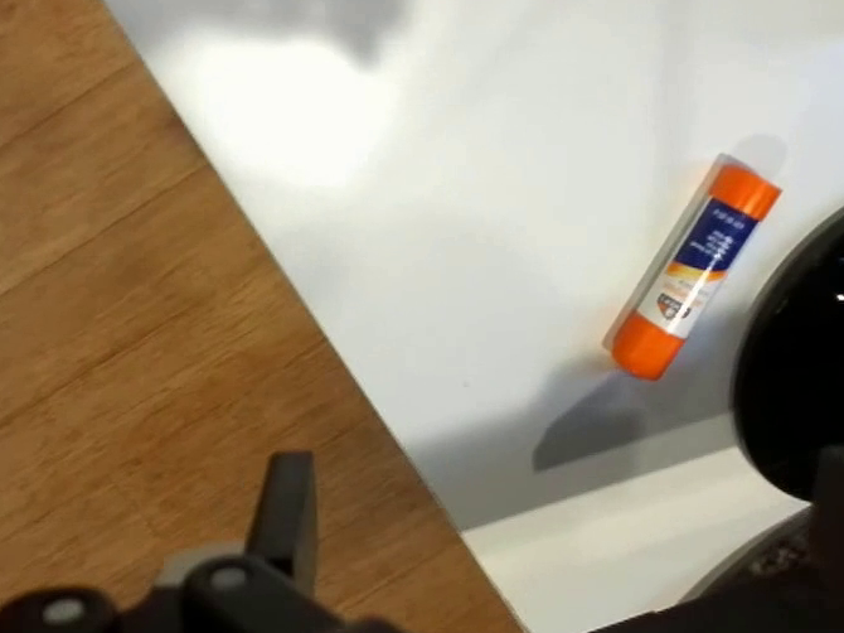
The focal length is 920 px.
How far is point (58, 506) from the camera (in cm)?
131.2
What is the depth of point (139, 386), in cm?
124.7
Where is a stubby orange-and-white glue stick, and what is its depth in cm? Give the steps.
Position in the image: (695, 271)
Endpoints: (627, 370), (753, 174)
Span in the image = √((753 − 627)² + (370 − 174)²) = 233 px
Physical span ≈ 10.4 cm
Distance = focal length × physical span ÷ span in the image = 920 × 10.4 ÷ 233 = 41.1 cm
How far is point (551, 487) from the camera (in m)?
0.497
